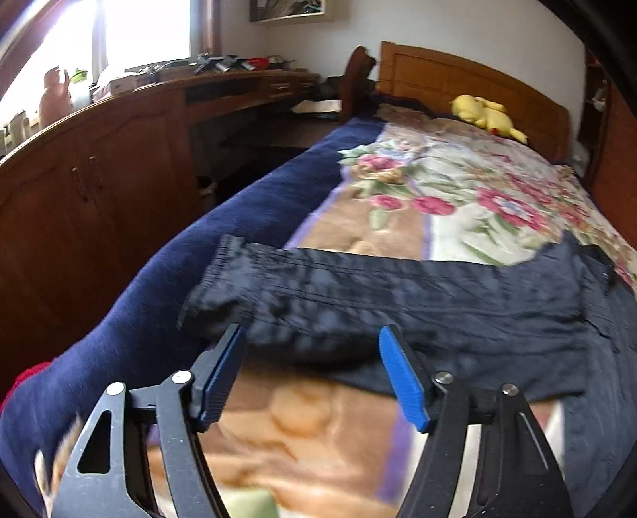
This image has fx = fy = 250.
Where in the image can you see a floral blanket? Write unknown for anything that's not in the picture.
(458, 187)
